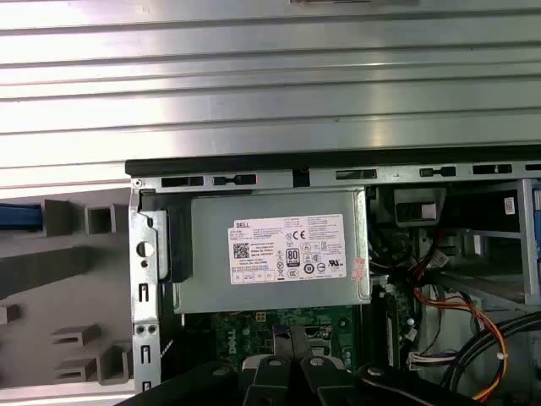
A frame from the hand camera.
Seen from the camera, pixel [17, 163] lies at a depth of 377 millimetres.
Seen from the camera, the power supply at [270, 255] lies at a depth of 222 millimetres.
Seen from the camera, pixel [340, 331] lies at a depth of 359 millimetres.
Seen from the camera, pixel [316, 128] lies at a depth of 386 millimetres.
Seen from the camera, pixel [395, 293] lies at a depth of 357 millimetres.
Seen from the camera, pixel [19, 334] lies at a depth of 365 millimetres.
